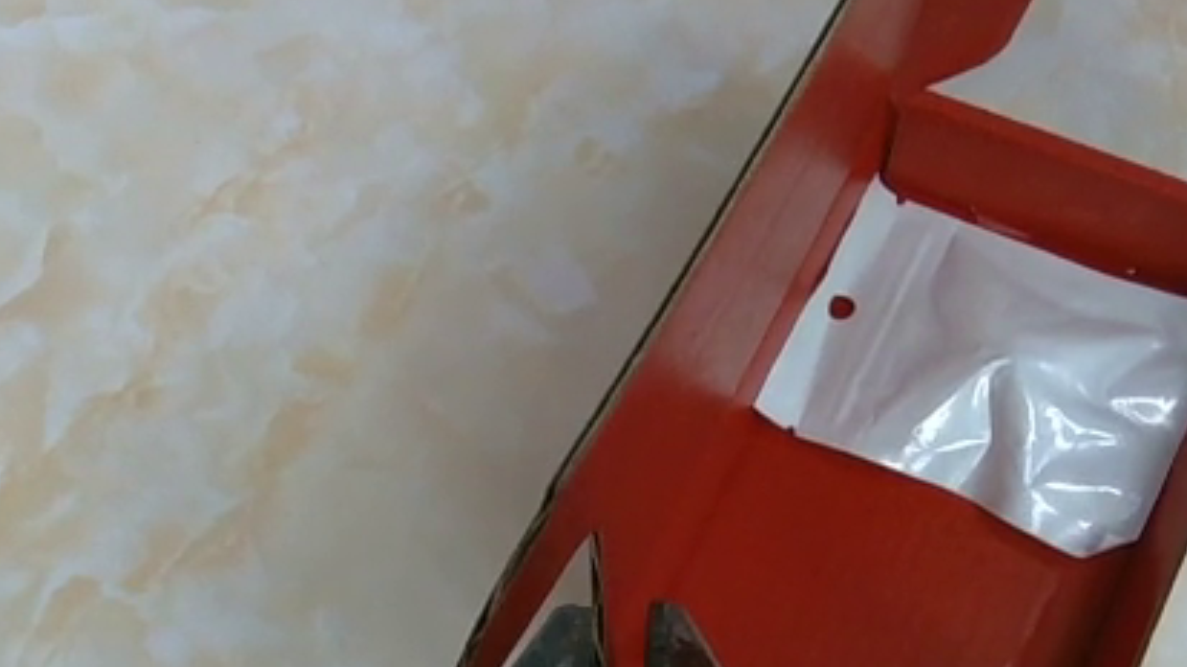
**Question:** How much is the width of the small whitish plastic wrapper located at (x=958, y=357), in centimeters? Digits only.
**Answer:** 7.6

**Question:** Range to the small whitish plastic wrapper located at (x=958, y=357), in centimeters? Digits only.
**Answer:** 22.0

